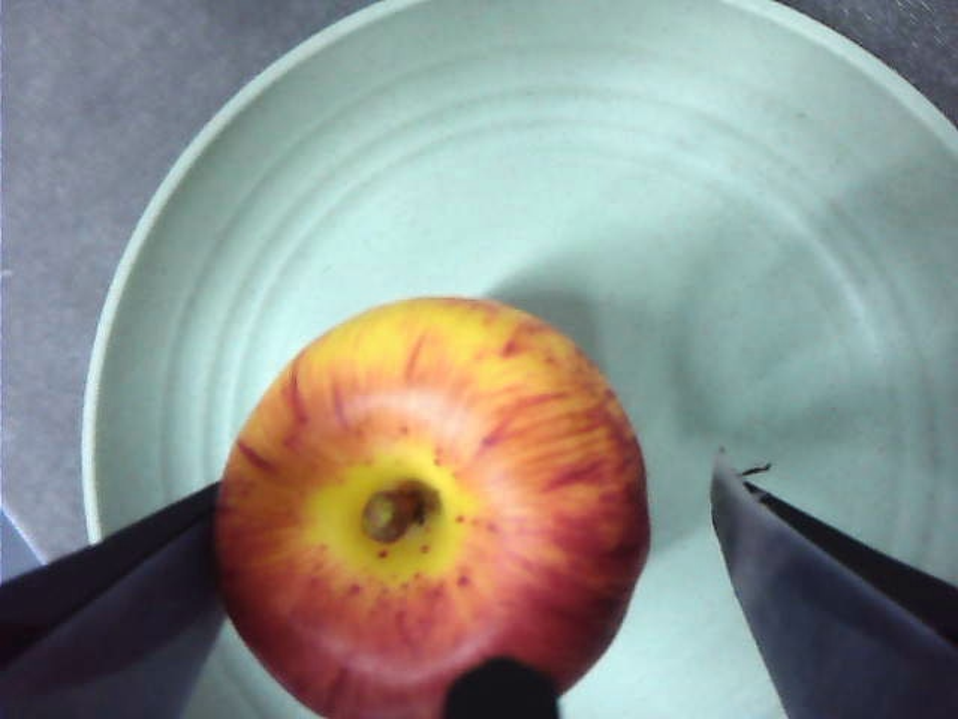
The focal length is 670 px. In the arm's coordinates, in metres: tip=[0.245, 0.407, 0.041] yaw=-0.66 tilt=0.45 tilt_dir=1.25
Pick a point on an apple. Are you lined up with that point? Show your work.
Apple: at (434, 508)
Going straight down, the gripper lands at: (490, 487)
Offset right in the image ≈ -0.002 m
Offset up in the image ≈ 0.002 m
Image right, in the arm's axes = (cos(yaw), sin(yaw)) = (cos(-0.66), sin(-0.66)) = (0.790, -0.613)
Image up, in the arm's axes = (-sin(yaw), cos(yaw)) = (0.613, 0.790)
Move = offset right × image right + offset up × image up = -0.002 × (0.790, -0.613) + 0.002 × (0.613, 0.790) = (0.000, 0.003) m
New position = tip + move = (0.245, 0.407) + (0.000, 0.003) = (0.245, 0.410) m
Length of the move = √(0.000² + 0.003²) = 0.003 m
Lined up (within 0.02 m)? 0.003 < 0.02, so yes
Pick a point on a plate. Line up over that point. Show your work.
Plate: at (704, 183)
Going straight down, the gripper lands at: (490, 487)
Offset right in the image ≈ 0.043 m
Offset up in the image ≈ 0.065 m
Image right, in the arm's axes = (cos(yaw), sin(yaw)) = (cos(-0.66), sin(-0.66)) = (0.790, -0.613)
Image up, in the arm's axes = (-sin(yaw), cos(yaw)) = (0.613, 0.790)
Move = offset right × image right + offset up × image up = 0.043 × (0.790, -0.613) + 0.065 × (0.613, 0.790) = (0.074, 0.025) m
New position = tip + move = (0.245, 0.407) + (0.074, 0.025) = (0.319, 0.432) m
Length of the move = √(0.074² + 0.025²) = 0.078 m
Already lined up (within 0.02 m)? 0.078 ≥ 0.02, so no
